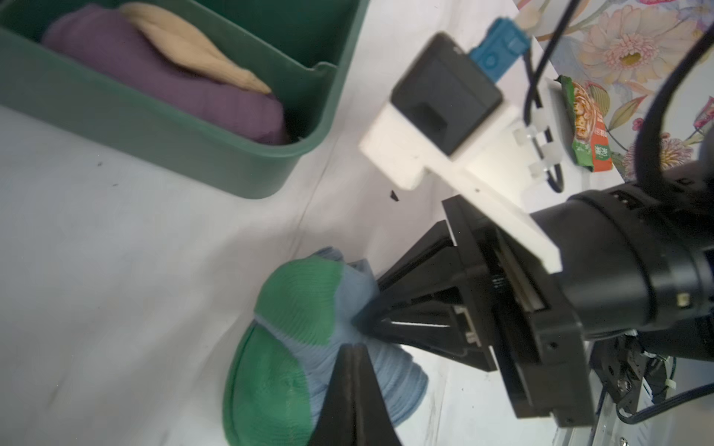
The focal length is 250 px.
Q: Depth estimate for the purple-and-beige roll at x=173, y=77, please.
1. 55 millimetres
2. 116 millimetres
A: 2
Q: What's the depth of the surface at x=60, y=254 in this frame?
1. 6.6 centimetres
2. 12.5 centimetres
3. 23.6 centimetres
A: 2
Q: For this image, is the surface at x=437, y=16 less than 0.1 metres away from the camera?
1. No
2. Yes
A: 1
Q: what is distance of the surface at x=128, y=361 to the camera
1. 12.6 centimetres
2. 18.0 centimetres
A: 1
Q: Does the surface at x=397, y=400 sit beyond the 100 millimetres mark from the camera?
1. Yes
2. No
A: 1
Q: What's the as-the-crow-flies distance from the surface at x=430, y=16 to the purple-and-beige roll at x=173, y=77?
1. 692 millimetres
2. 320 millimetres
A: 2
